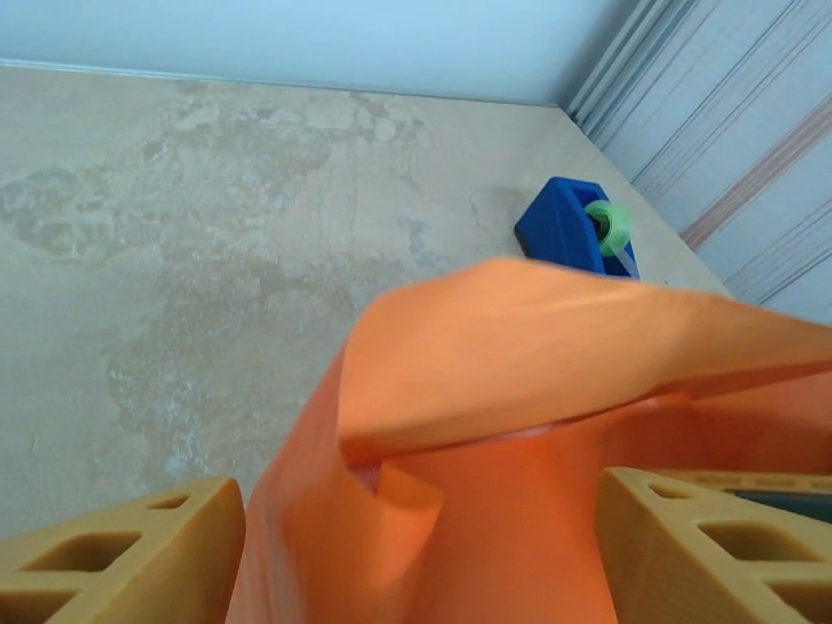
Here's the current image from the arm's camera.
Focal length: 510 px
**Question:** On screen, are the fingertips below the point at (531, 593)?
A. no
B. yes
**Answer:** A

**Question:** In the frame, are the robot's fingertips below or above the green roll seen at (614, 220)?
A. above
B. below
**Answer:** B

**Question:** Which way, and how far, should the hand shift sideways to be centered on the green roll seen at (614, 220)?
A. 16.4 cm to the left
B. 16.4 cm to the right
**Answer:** B

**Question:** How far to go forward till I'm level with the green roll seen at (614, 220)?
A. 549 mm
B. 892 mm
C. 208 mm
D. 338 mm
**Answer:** D

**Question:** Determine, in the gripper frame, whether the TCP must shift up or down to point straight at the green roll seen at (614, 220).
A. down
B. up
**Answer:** A

